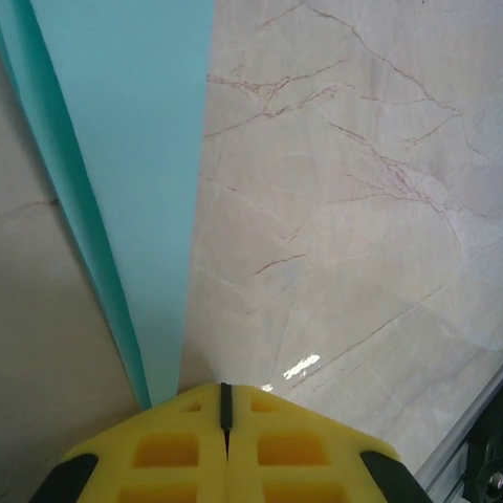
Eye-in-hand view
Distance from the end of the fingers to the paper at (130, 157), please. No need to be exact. 6 centimeters
